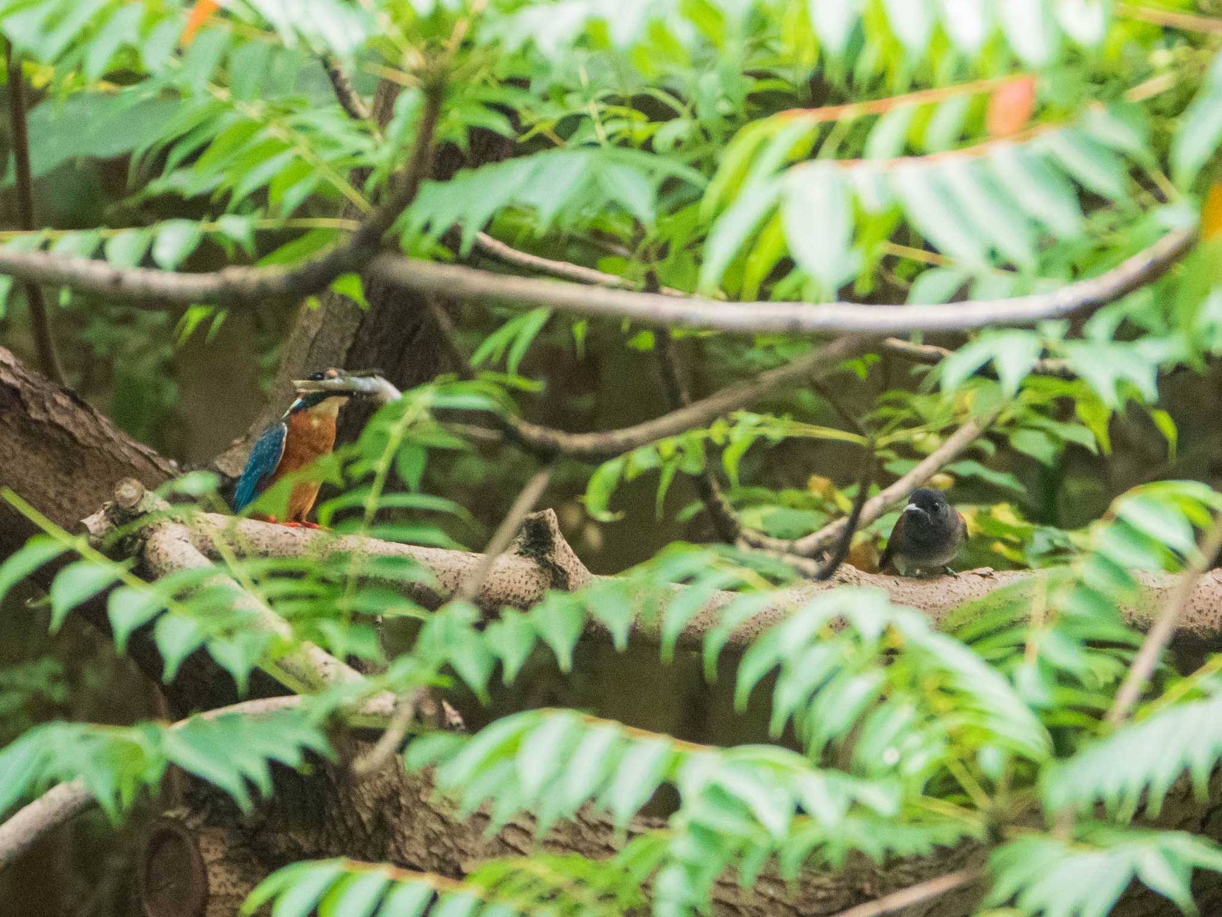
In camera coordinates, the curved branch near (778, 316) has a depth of 120 centimeters.
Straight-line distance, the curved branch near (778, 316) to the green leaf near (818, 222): 6 centimeters.
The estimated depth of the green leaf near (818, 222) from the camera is 120 centimeters.
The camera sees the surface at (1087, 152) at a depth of 122 centimeters.
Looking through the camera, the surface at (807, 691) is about 133 centimeters away.
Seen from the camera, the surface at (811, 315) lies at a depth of 120 centimeters.
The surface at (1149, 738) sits 131 centimeters from the camera.
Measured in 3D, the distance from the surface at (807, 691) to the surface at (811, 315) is 29 centimeters.
